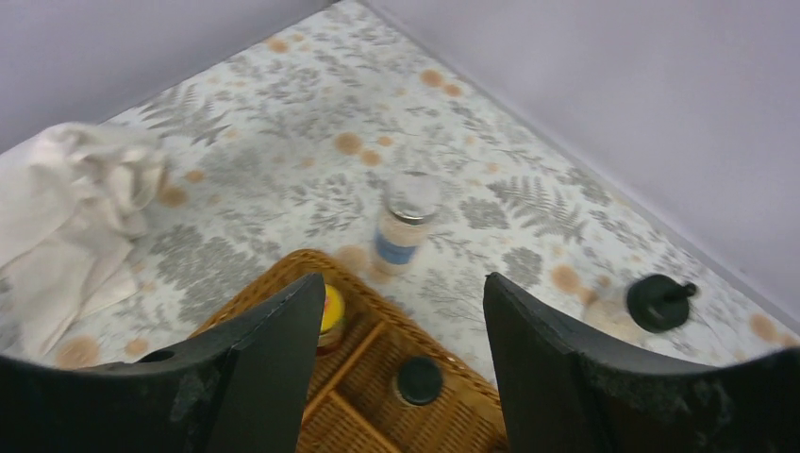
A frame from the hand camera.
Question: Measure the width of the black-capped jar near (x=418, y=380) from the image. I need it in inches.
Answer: Around 1.6 in across.

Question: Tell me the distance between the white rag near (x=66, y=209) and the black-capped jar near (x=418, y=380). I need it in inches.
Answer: I'd say 15.8 in.

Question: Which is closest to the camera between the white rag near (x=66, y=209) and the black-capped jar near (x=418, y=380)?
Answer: It's the black-capped jar.

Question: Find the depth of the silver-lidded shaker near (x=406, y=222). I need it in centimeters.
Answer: Maybe 38.9 cm.

